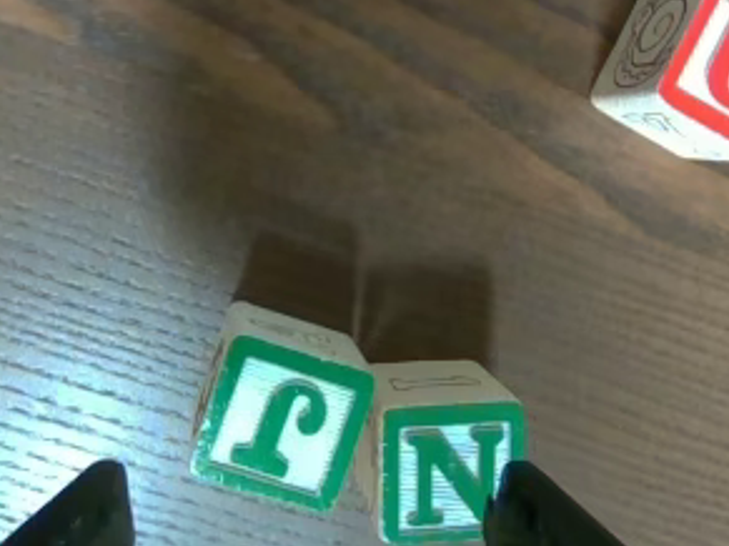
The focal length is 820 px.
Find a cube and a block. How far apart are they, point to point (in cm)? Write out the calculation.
Cube: at (284, 404), depth ≈ 15.7 cm
Block: at (712, 71), depth ≈ 16.0 cm
Offset across the image ≈ 10.7 cm
Depth offset = 16.0 - 15.7 = 0.3 cm
Distance = √(offset across the image² + depth offset²) = √(10.7² + 0.3²) = 10.7 cm
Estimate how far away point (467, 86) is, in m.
0.186
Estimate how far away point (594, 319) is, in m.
0.195
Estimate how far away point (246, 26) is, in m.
0.179
